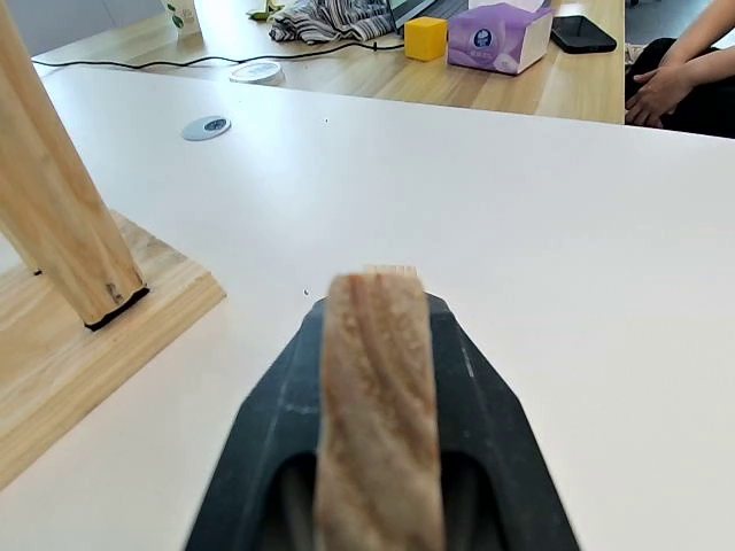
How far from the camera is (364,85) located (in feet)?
1.810

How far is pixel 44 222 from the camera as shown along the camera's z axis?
6.41 inches

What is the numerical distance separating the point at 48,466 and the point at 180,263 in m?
0.132

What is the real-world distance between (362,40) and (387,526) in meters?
0.815

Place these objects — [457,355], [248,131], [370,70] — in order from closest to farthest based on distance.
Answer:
[457,355] < [248,131] < [370,70]

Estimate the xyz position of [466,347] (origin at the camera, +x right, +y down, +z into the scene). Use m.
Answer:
(0.019, 0.013, 0.072)

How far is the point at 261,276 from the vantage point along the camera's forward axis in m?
0.262

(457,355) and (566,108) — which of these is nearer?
(457,355)

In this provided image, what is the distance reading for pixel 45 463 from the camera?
0.185 m

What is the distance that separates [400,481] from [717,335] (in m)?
0.242

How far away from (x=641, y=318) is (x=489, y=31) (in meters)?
0.477

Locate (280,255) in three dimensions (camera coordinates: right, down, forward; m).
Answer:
(-0.075, -0.025, 0.275)

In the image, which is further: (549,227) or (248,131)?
(248,131)

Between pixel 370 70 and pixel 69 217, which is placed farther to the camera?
pixel 370 70

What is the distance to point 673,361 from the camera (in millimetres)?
193

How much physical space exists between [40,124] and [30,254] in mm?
65

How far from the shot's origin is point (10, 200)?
0.494ft

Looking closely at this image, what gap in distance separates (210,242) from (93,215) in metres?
0.114

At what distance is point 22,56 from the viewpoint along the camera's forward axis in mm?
131

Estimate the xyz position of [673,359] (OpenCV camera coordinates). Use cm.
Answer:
(16.6, 4.1, 19.3)

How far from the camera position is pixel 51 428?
188 mm

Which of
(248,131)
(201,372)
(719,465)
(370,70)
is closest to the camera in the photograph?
(719,465)

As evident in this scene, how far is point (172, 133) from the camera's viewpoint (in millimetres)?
441
